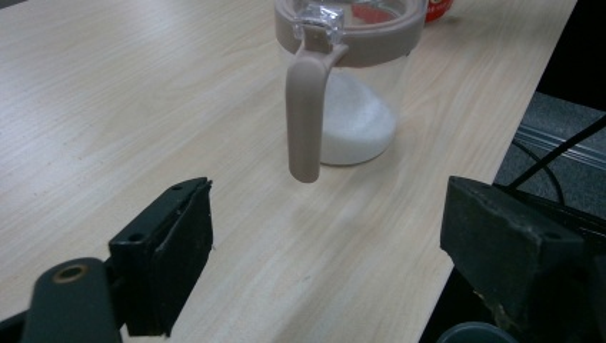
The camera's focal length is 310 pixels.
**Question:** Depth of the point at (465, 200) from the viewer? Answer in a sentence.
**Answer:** The camera is 8.6cm from the point at (465, 200).

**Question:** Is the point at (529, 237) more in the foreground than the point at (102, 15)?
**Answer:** Yes.

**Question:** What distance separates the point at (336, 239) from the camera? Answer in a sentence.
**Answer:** That's 17.9cm.

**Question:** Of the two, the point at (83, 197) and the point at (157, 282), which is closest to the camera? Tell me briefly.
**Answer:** Looks like the point at (157, 282).

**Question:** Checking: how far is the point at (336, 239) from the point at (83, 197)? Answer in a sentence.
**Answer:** My estimate is 16.6cm.

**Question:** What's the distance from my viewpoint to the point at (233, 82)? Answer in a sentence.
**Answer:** It's roughly 28.2cm from the lens.

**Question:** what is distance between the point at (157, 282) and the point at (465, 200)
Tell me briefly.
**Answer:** roughly 8.0cm

